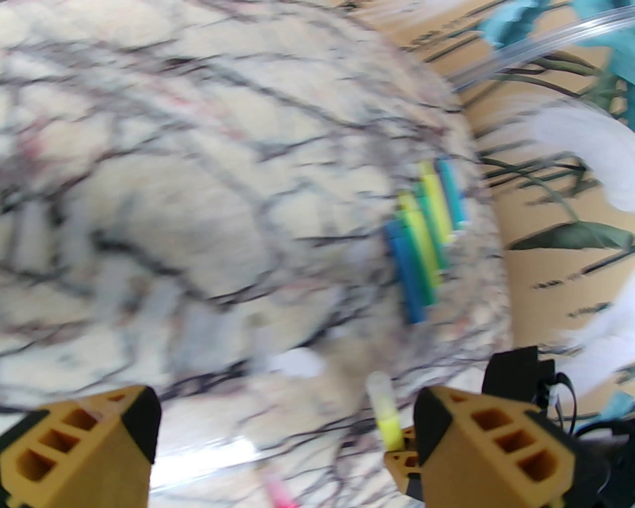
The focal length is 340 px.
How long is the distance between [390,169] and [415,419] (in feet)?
1.037

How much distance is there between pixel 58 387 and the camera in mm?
129

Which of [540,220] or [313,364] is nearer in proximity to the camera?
[313,364]

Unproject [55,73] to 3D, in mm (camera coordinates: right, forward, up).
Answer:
(-155, 153, 113)

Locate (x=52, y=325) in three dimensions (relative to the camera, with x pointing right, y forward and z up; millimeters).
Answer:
(-124, 136, -43)

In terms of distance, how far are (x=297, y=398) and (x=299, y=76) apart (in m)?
0.288

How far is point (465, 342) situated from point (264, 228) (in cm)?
36.1

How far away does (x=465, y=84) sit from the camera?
667mm

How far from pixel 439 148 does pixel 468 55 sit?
0.354 m

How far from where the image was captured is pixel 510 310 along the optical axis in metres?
0.642

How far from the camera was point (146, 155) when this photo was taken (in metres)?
0.190

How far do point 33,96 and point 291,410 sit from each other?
27.8 cm

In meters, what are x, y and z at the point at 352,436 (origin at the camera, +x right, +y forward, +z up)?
(0.056, 0.247, -0.168)

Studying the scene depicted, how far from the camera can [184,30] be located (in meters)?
0.224

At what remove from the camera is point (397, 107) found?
0.418 metres

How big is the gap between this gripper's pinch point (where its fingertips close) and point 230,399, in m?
0.117

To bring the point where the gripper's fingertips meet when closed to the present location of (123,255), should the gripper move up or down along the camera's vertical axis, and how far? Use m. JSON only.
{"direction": "up", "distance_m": 0.039}

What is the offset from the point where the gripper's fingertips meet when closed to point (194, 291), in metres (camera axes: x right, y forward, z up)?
(-0.051, 0.102, 0.017)

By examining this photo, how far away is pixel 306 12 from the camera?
34.3 cm

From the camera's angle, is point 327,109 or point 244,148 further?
point 327,109

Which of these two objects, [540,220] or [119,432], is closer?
[119,432]

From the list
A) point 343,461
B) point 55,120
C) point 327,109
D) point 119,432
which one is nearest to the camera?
point 119,432

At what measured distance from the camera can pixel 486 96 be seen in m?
0.640

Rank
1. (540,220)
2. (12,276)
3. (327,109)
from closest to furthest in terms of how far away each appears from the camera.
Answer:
(12,276) → (327,109) → (540,220)

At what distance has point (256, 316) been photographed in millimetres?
217

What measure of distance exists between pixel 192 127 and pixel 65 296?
0.140m

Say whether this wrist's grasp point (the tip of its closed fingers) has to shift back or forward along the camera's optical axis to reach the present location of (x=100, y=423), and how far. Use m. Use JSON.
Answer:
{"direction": "back", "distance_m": 0.029}
